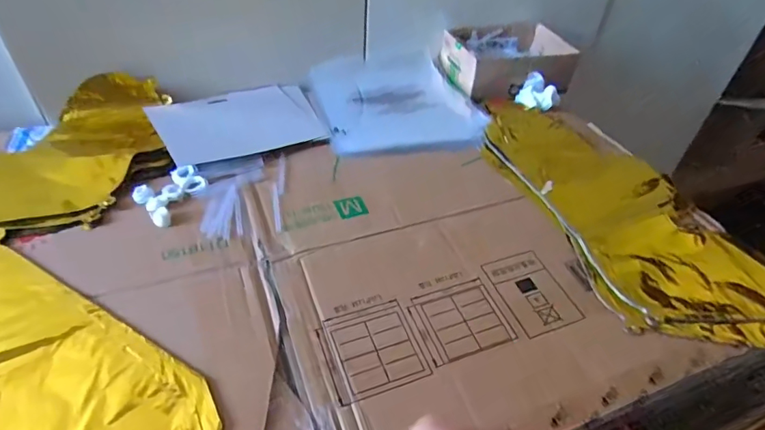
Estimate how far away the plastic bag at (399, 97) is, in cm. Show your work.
Edge pixels: (328, 127), (489, 116)
Actual span ≈ 24.6 cm
Span in pixels = √((489 - 328)² + (127 - 116)²) = 161 px
Focal length ≈ 470 px
Distance = focal length · actual span / span in pixels = 470 · 24.6 / 161 = 71.8 cm
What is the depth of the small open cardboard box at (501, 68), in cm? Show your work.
Edge pixels: (438, 63), (580, 51)
Actual span ≈ 23.9 cm
Span in pixels = √((580 - 438)² + (63 - 51)²) = 143 px
Distance = focal length · actual span / span in pixels = 470 · 23.9 / 143 = 78.6 cm
